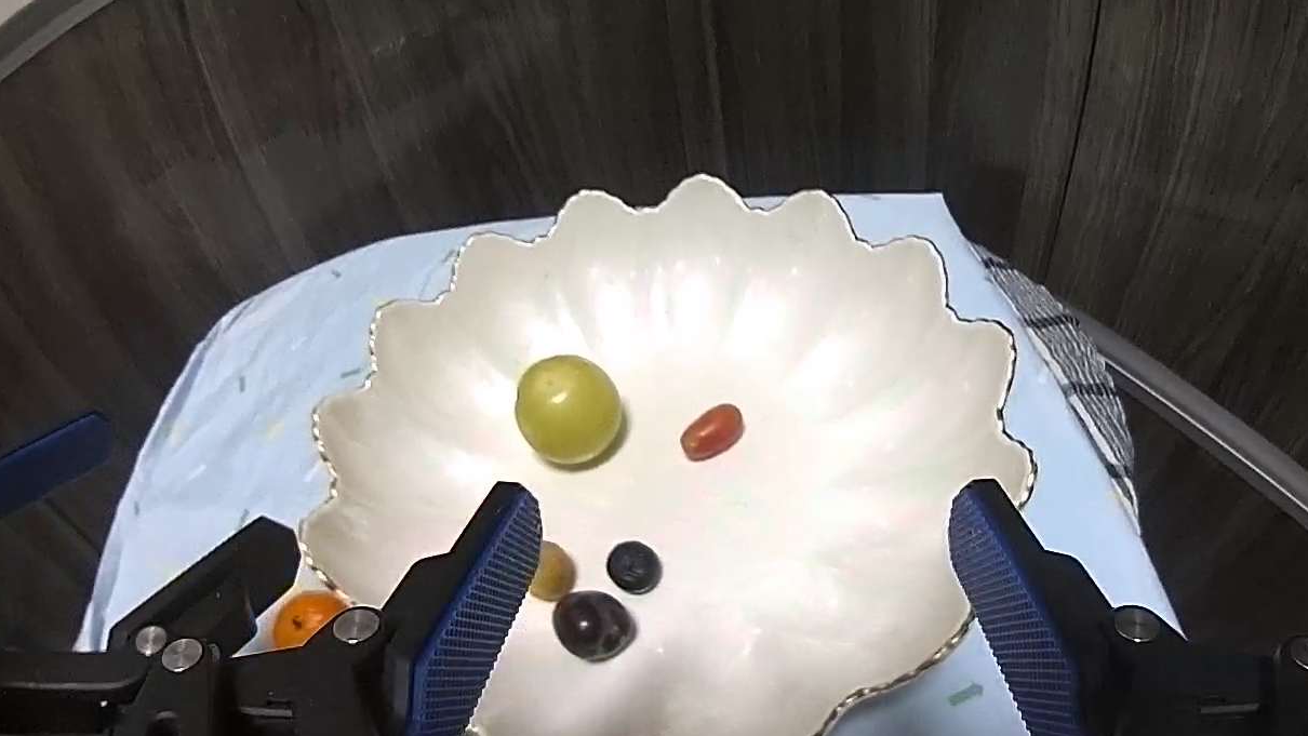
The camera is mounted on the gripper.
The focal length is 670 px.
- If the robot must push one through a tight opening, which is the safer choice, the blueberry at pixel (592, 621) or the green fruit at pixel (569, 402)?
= the blueberry
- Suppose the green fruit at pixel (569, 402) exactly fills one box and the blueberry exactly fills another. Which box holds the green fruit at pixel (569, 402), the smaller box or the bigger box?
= the bigger box
